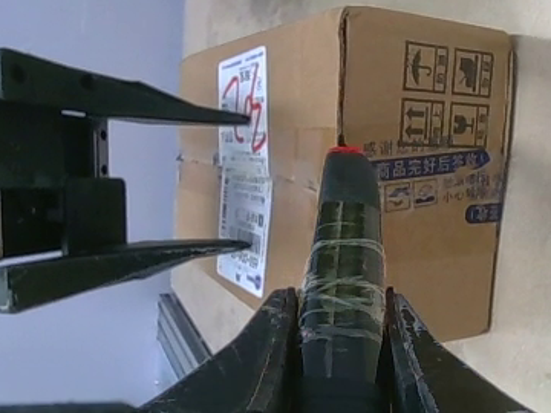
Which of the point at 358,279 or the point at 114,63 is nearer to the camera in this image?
the point at 358,279

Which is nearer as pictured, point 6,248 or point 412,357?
point 412,357

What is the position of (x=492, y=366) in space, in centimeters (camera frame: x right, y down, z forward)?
(10.8, 8.0, 28.7)

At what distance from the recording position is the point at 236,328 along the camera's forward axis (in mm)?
644

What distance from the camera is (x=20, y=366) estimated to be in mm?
893

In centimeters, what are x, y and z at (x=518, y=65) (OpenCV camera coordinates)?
(11.2, -6.5, 26.9)

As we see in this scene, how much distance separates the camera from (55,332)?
2.946ft

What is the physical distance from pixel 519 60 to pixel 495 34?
0.02 metres

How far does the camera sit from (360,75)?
0.24 m

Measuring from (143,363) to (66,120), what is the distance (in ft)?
2.28

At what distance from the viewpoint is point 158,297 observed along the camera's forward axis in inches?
37.07

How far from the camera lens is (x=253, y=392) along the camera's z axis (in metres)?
0.09

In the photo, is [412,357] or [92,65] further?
[92,65]

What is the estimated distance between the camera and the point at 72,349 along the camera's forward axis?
914mm

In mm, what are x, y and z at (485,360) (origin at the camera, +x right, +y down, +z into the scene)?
(106, 78, 291)

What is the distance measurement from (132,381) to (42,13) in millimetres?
548

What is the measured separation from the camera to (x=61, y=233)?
32.3cm

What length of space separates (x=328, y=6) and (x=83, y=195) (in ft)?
0.74

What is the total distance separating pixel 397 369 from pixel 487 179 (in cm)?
19.9

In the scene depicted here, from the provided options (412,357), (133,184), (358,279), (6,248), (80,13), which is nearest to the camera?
(412,357)

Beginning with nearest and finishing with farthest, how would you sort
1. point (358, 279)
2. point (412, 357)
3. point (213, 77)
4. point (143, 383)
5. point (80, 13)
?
point (412, 357) → point (358, 279) → point (213, 77) → point (80, 13) → point (143, 383)

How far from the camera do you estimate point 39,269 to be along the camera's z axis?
0.28 m

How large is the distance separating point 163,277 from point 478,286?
71.0 cm
